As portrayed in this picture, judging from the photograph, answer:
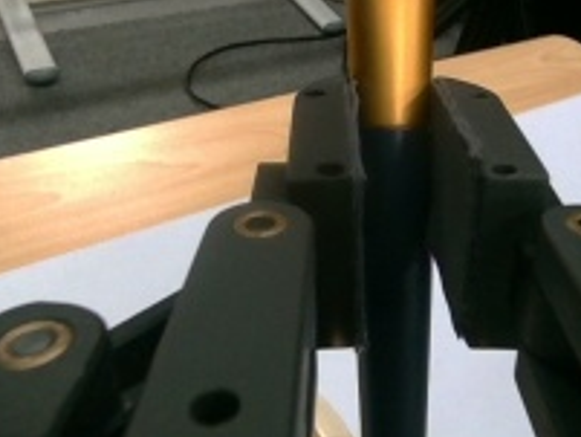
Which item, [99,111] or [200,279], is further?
[99,111]

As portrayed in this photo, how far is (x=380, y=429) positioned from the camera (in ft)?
0.41

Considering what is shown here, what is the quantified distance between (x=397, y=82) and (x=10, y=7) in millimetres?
1682

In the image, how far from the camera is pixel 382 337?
0.375 ft

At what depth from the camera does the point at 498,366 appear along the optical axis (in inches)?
12.31

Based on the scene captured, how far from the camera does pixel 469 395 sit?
0.30m

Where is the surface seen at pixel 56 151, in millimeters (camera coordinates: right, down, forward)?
(-144, -42, 403)

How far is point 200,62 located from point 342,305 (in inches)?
61.31

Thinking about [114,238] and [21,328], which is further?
[114,238]

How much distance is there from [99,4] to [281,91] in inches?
22.28

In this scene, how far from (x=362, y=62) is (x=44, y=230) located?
11.77 inches

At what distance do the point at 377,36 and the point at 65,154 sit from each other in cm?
34.0

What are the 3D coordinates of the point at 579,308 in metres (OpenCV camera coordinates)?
(0.032, 0.010, 0.066)

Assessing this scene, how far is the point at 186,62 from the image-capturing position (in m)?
1.58

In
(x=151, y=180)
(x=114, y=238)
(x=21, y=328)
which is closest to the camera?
(x=21, y=328)

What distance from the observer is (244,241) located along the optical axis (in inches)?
3.00

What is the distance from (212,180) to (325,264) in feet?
1.05

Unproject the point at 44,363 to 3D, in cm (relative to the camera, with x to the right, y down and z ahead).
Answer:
(-2.3, 1.4, 6.4)

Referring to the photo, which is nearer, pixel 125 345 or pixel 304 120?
pixel 125 345

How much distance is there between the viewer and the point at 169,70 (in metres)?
1.54

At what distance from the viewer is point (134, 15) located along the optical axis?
1685 mm

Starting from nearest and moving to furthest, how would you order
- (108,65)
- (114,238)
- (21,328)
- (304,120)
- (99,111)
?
1. (21,328)
2. (304,120)
3. (114,238)
4. (99,111)
5. (108,65)

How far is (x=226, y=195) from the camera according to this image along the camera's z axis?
39.7cm
